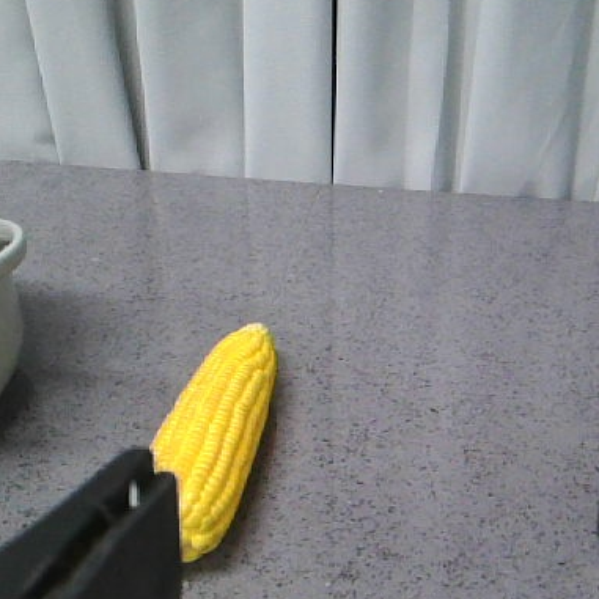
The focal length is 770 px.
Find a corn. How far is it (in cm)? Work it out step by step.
Pixel: (206, 440)
Edge pixels: (163, 423), (256, 454)
Apparent size = √((256 − 163)² + (454 − 423)²) = 98 px
Physical size ≈ 4.9 cm
Distance = focal length × physical size / apparent size = 770 × 4.9 / 98 = 38.5 cm
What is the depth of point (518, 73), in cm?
71.8
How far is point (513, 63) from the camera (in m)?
0.712
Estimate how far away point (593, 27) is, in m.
0.701
